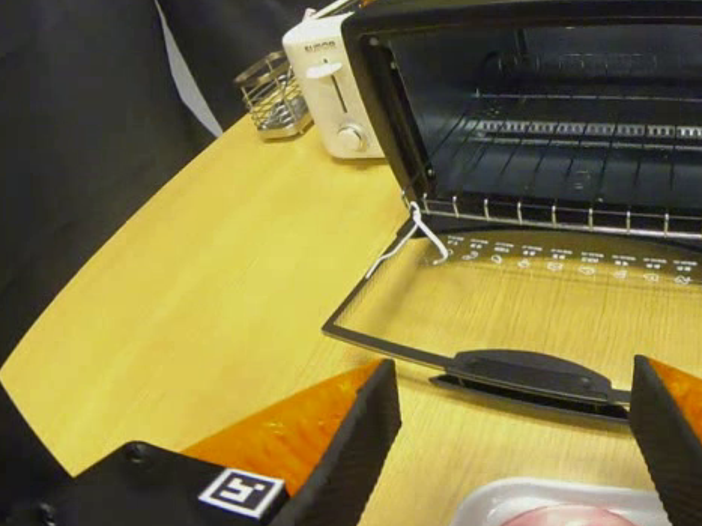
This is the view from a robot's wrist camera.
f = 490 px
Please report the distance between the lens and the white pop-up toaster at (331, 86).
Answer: approx. 0.403 m
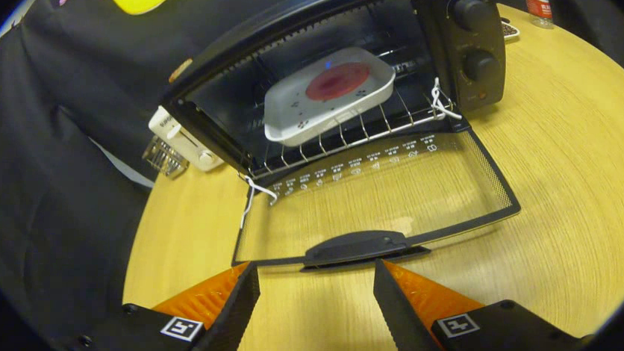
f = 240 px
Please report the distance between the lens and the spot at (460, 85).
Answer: approx. 0.185 m
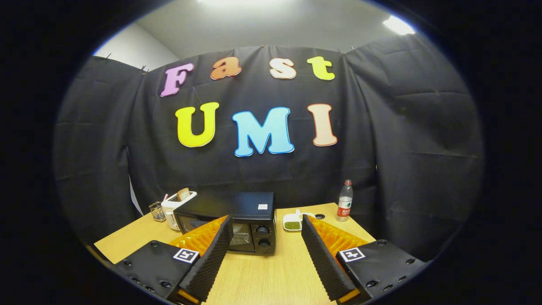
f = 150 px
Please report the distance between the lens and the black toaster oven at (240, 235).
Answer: approx. 0.345 m
